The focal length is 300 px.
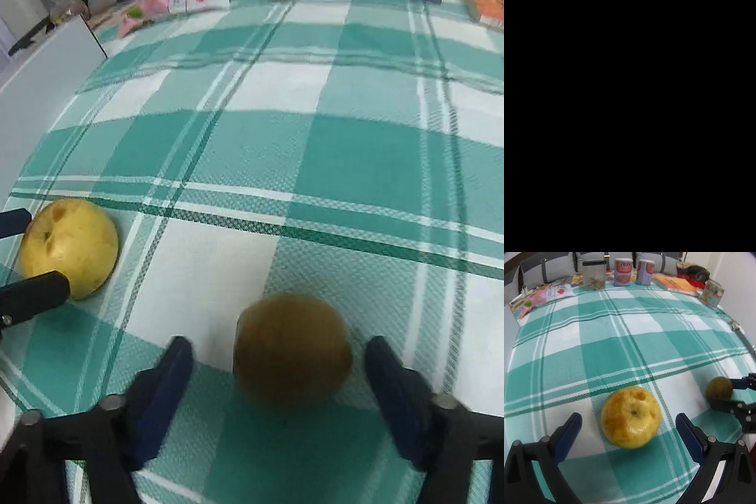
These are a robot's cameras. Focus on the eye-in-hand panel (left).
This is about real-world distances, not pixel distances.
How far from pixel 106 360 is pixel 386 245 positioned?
0.562 feet

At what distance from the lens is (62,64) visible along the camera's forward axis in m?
0.308

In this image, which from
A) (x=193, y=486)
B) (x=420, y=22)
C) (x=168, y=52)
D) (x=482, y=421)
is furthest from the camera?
(x=168, y=52)

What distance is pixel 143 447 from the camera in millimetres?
64

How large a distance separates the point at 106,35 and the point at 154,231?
0.579 m

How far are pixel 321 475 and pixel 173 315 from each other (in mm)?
112

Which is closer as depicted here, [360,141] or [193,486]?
[193,486]

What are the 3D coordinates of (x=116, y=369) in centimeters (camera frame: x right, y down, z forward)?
(-8.0, 6.7, 15.5)

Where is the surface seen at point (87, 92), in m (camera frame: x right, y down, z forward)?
(-0.232, -0.221, 0.335)

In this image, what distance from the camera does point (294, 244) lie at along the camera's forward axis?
0.159 metres

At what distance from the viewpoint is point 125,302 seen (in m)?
0.172

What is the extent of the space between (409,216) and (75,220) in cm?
18.7

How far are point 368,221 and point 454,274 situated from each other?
54 mm

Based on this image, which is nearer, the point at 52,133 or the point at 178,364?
the point at 178,364

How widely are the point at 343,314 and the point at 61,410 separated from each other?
0.188 meters

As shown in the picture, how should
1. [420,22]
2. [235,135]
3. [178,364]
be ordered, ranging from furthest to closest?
[420,22] → [235,135] → [178,364]

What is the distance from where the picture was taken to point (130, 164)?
226 millimetres

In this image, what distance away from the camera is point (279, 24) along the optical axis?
0.280 metres

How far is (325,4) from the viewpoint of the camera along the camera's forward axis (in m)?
0.288

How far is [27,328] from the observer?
18.9 cm

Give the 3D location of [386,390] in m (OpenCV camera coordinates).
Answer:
(0.041, 0.043, 0.080)

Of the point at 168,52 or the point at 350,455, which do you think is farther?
the point at 168,52

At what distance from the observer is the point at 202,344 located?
0.149 m
